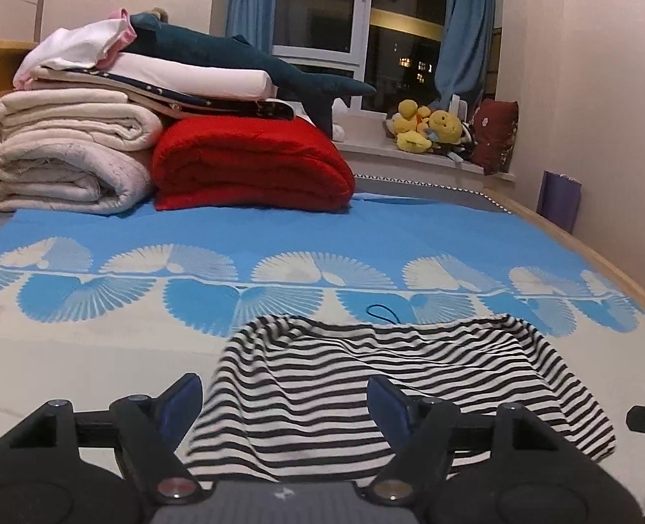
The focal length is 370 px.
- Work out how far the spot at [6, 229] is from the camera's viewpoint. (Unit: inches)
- 28.9in
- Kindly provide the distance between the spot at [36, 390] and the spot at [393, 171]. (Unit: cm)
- 155.0cm
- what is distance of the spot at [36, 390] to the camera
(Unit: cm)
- 33.9cm
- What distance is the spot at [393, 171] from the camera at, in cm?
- 160.5cm
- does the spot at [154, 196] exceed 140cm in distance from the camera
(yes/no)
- no
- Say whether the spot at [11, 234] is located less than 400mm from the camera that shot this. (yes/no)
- no
